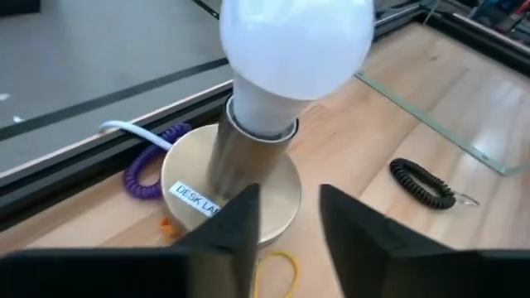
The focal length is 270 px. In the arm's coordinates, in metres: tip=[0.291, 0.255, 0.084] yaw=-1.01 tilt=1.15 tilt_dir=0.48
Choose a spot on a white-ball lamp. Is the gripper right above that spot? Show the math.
White-ball lamp: at (281, 50)
Spot straight below the gripper: (260, 275)
Gap right in the picture ≈ -0.015 m (as if seen from straight overhead; perspective puts the point's pixel right of the landing spot)
Gap up in the picture ≈ 0.018 m
Picture right, in the arm's axes = (cos(yaw), sin(yaw)) = (cos(-1.01), sin(-1.01)) = (0.532, -0.847)
Picture up, in the arm's axes = (-sin(yaw), cos(yaw)) = (0.847, 0.532)
Move = gap right * picture right + gap up * picture up = -0.015 * (0.532, -0.847) + 0.018 * (0.847, 0.532) = (0.007, 0.022) m
Goal = tip + move = (0.291, 0.255) + (0.007, 0.022) = (0.298, 0.277) m
Length of the move = sqrt(0.007^2 + 0.022^2) = 0.023 m
Lined up (within 0.02 m)? 0.023 >= 0.02, so no
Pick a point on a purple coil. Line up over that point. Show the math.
Purple coil: at (153, 169)
Spot straight below the gripper: (260, 275)
Gap right in the picture ≈ -0.082 m
Gap up in the picture ≈ 0.067 m
Picture right, in the arm's axes = (cos(yaw), sin(yaw)) = (cos(-1.01), sin(-1.01)) = (0.532, -0.847)
Picture up, in the arm's axes = (-sin(yaw), cos(yaw)) = (0.847, 0.532)
Move = gap right * picture right + gap up * picture up = -0.082 * (0.532, -0.847) + 0.067 * (0.847, 0.532) = (0.013, 0.105) m
Goal = tip + move = (0.291, 0.255) + (0.013, 0.105) = (0.304, 0.360) m
Length of the move = sqrt(0.013^2 + 0.105^2) = 0.106 m
Lined up before the move (within 0.02 m)? 0.106 >= 0.02, so no
